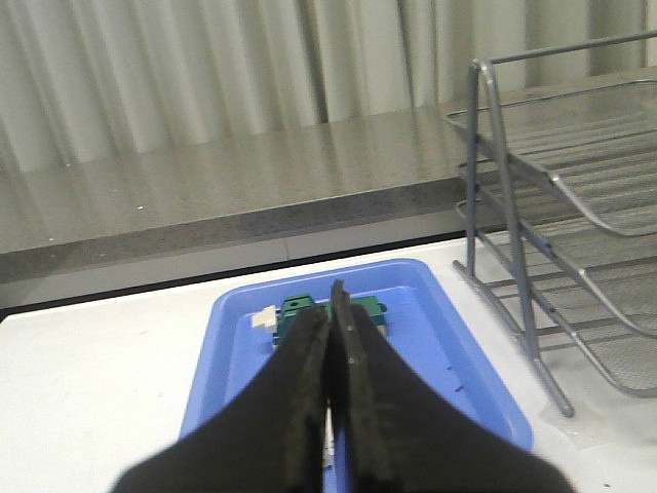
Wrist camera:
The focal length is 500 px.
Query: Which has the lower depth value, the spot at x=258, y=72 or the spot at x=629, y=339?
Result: spot at x=629, y=339
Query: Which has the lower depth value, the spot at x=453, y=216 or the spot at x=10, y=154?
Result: spot at x=453, y=216
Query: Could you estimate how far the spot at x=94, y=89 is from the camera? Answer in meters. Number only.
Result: 1.187
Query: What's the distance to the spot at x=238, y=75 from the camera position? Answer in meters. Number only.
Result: 1.150
